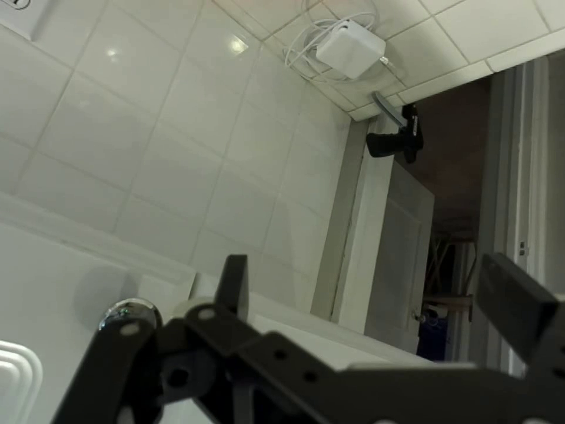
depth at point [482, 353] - 1379 millimetres.
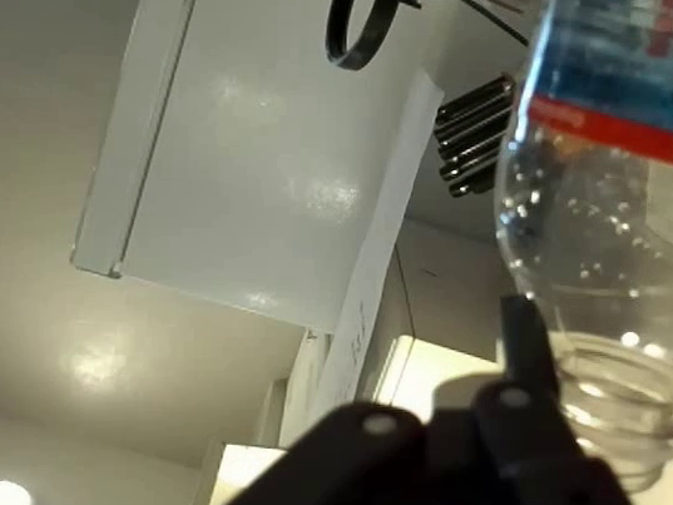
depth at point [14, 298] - 2571 millimetres.
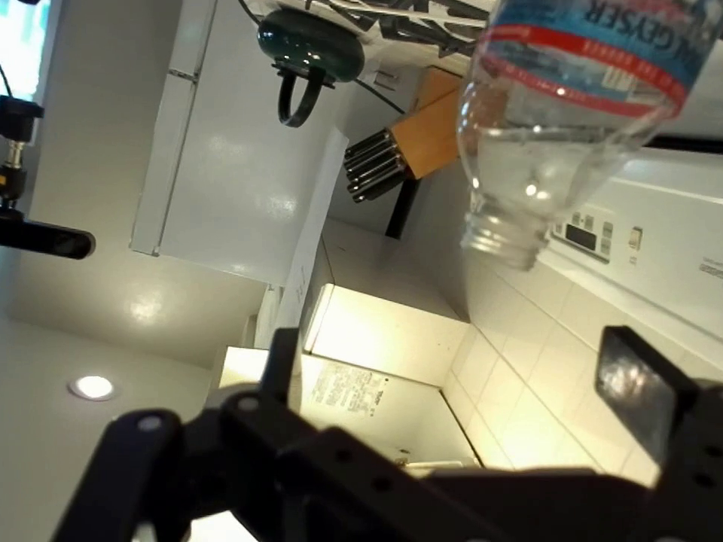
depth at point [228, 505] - 116 millimetres.
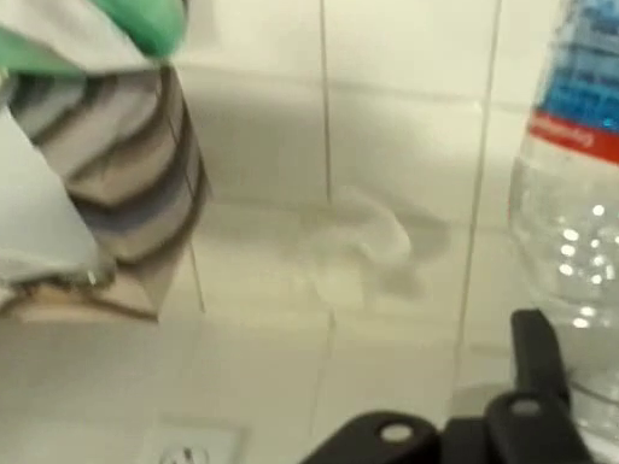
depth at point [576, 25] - 139 millimetres.
